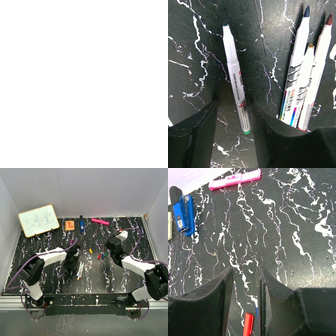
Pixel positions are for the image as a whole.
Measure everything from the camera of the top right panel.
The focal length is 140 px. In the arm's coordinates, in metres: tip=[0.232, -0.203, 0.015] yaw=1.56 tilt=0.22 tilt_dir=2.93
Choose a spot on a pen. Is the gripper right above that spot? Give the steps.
Pen: pixel (236, 80)
Where the gripper would land: (233, 102)
Offset right in the image ≈ 0.003 m
Offset up in the image ≈ 0.036 m
Image right, in the arm's axes = (cos(yaw), sin(yaw)) = (cos(1.56), sin(1.56)) = (0.011, 1.000)
Image up, in the arm's axes = (-sin(yaw), cos(yaw)) = (-1.000, 0.011)
Move = offset right × image right + offset up × image up = 0.003 × (0.011, 1.000) + 0.036 × (-1.000, 0.011) = (-0.036, 0.003) m
Goal = tip + move = (0.232, -0.203) + (-0.036, 0.003) = (0.196, -0.200) m
Length of the move = √((-0.036)² + 0.003²) = 0.036 m
Lined up (within 0.02 m)? 0.036 ≥ 0.02, so no
